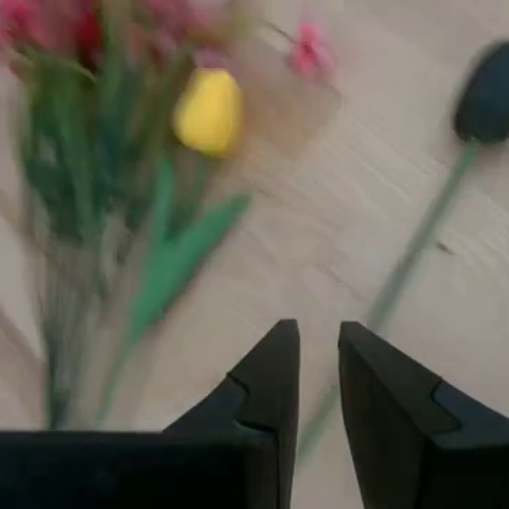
(1) how far in front of the tool tip is the yellow bud @ [208, 110], along the approach
Solution: ~15.8 cm.
(2) How far should you strafe to line up with the yellow bud @ [208, 110]?
Solution: Left 4.7 cm.
